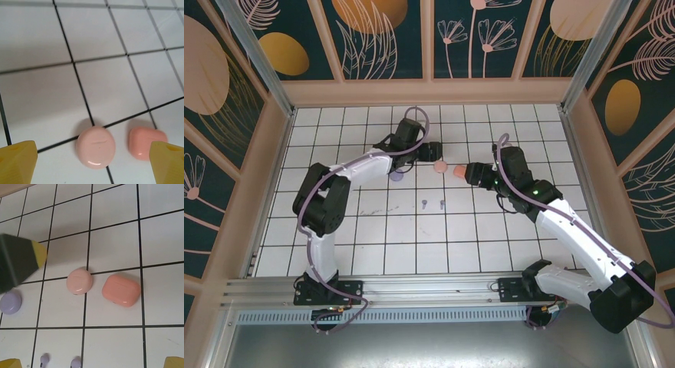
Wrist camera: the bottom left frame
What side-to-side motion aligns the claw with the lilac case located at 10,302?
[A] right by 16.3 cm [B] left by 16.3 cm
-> B
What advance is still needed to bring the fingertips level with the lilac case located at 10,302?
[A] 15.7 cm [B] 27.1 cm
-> B
